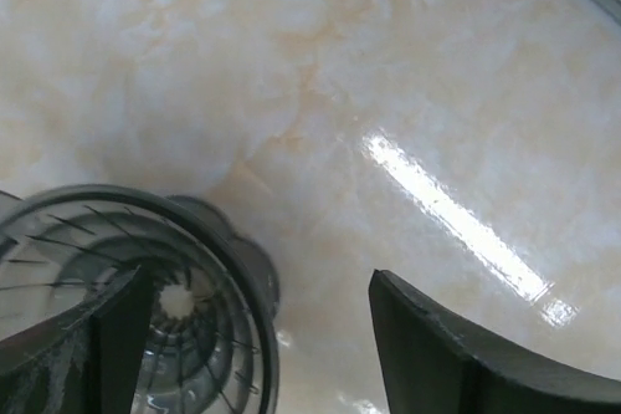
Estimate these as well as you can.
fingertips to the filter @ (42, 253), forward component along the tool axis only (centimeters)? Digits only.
1.2
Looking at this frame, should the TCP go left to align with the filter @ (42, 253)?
yes
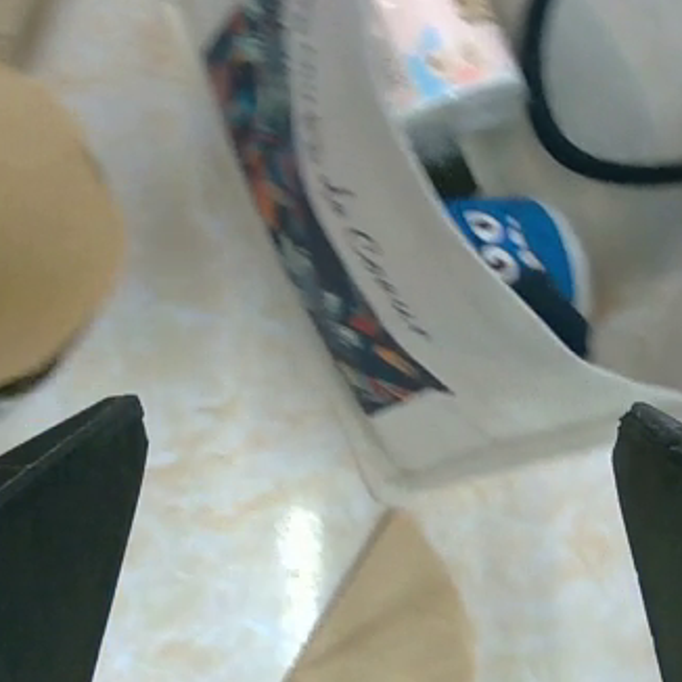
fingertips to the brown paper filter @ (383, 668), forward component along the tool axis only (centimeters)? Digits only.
6.6
